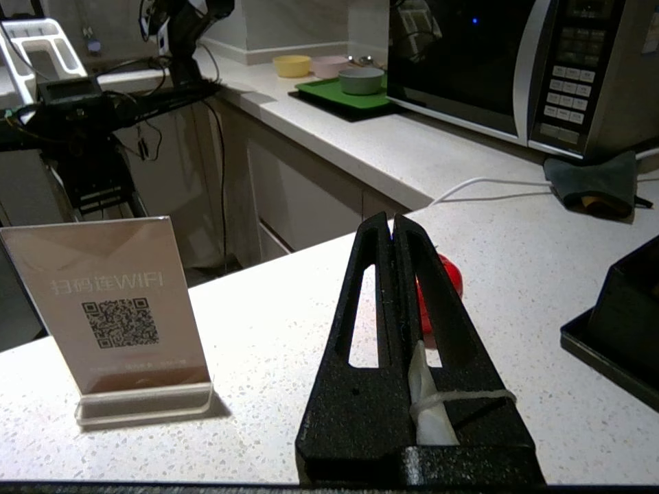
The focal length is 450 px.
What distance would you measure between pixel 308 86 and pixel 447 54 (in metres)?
0.378

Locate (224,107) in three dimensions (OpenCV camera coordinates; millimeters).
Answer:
(-303, -403, 1311)

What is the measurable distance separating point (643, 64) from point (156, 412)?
0.743m

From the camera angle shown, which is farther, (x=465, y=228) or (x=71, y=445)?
(x=465, y=228)

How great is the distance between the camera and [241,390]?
0.354 m

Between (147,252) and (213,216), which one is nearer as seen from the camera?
(147,252)

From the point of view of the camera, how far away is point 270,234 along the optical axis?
4.357 ft

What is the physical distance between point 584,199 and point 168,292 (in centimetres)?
52.5

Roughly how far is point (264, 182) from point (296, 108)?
0.879ft

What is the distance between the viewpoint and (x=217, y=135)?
1421 millimetres

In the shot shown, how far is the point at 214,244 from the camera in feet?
5.803

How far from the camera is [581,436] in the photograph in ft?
1.010

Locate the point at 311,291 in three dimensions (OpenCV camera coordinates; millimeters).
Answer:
(-18, 45, 455)

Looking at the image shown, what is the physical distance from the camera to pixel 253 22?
4.592 feet

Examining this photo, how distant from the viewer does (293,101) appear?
1071 mm

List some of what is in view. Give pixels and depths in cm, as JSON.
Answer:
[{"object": "QR-code sign", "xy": [111, 316], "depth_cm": 31.3}]

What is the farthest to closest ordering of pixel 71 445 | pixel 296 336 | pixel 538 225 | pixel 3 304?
1. pixel 3 304
2. pixel 538 225
3. pixel 296 336
4. pixel 71 445

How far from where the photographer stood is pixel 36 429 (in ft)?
1.090
